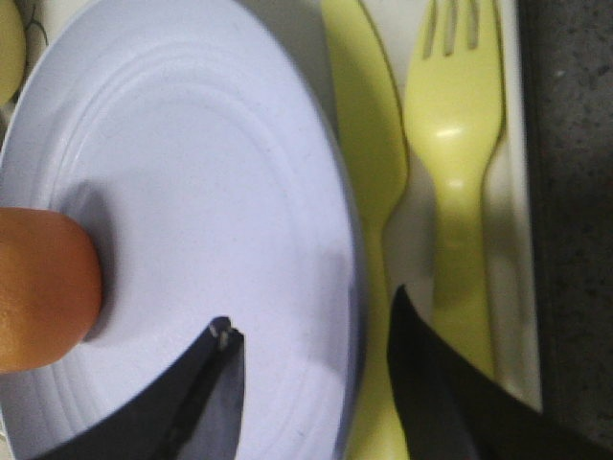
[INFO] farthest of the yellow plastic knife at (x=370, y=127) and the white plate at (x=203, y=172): The white plate.
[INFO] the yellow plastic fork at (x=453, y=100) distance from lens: 12.4 centimeters.
